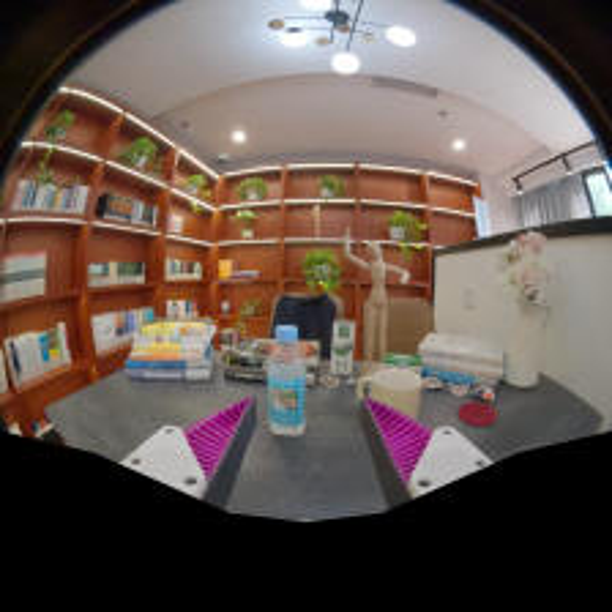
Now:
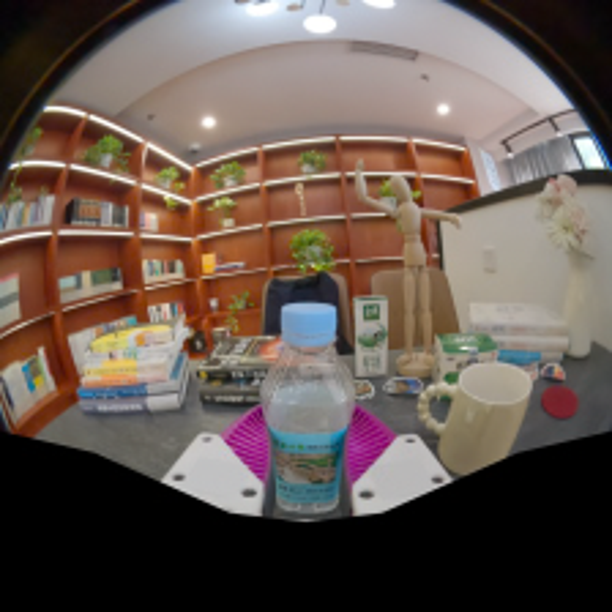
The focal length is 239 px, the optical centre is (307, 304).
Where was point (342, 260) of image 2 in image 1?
[350, 281]
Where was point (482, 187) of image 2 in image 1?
[488, 223]
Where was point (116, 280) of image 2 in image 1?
[139, 273]
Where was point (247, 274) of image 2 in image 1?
[259, 284]
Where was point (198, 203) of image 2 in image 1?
[221, 211]
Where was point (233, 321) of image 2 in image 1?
[241, 324]
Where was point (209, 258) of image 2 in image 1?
[226, 264]
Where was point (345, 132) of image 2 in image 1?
[364, 160]
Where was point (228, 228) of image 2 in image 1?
[246, 238]
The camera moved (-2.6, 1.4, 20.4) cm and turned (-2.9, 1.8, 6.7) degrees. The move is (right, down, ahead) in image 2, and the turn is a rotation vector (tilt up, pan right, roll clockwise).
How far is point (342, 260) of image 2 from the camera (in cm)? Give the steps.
In image 1: (350, 281)
Lens distortion: small
Corrected for the turn = (350, 281) rotated by (2.9, -1.8, -6.7) degrees = (339, 264)
Shift in y = 264 - 260 = 4 px, too small to triangulate
Estimated depth: about 223.9 cm
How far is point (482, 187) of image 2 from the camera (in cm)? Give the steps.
In image 1: (488, 223)
Lens distortion: too large to triangulate
Estimated depth: about 185.4 cm
